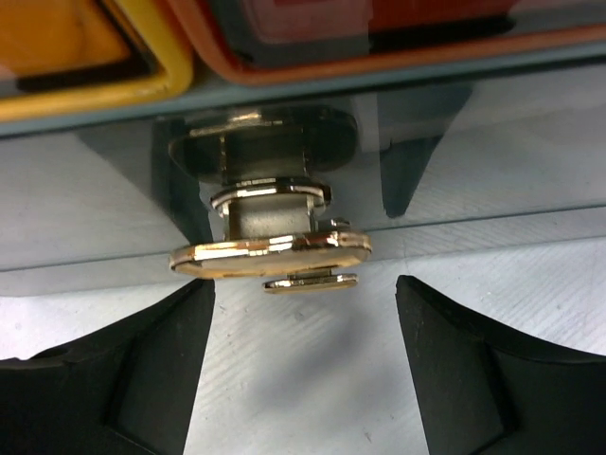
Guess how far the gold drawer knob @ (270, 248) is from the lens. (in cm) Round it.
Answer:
Its depth is about 7 cm.
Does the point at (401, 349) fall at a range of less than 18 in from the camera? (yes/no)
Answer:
Yes
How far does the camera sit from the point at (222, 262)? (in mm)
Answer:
The point at (222, 262) sits about 74 mm away.
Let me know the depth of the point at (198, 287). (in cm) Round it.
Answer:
Close to 13 cm.
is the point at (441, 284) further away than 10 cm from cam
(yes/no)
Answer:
Yes
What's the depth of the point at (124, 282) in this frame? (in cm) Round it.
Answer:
Close to 19 cm.
